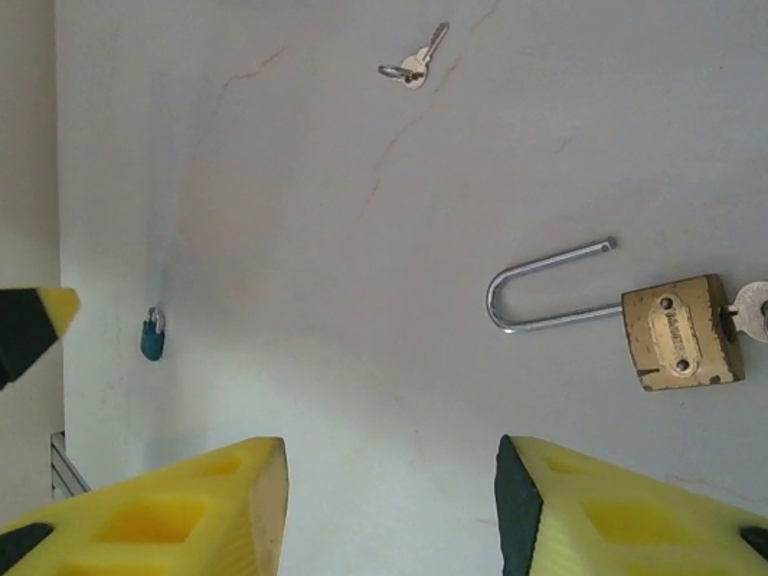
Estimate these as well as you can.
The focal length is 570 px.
Q1. If you had to point to where the brass padlock near (682, 324) isn't, would you point right or left of centre?
[1] left
[2] right
A1. 1

Q2. Where, right or left, would the blue padlock near (153, 327) be in a left-right mirrored copy of the picture?
[1] left
[2] right
A2. 2

Q3. First claim: the blue padlock near (153, 327) is closer to the camera than the brass padlock near (682, 324). Second claim: the brass padlock near (682, 324) is closer to the camera than the blue padlock near (153, 327). Which should be accepted, the first claim or the second claim?
[1] the second claim
[2] the first claim
A3. 1

Q4. If the two vertical halves of the frame changed places, would the blue padlock near (153, 327) be found to the right of the centre line?
[1] no
[2] yes
A4. 2

Q5. Which side of the frame, right or left, holds the brass padlock near (682, 324)?
[1] right
[2] left
A5. 1

